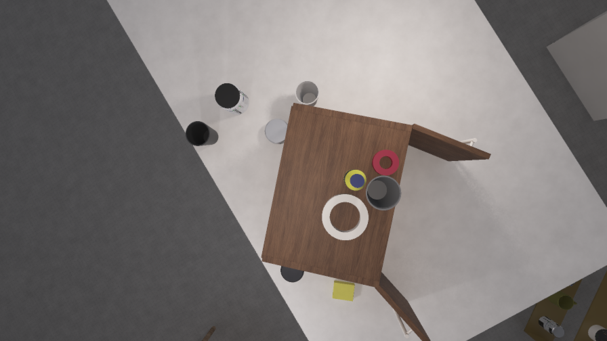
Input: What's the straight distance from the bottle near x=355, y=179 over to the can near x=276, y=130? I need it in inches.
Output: 18.5
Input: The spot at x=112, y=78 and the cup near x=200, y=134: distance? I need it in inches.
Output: 54.2
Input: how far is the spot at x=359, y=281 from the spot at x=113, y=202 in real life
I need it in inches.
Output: 73.1
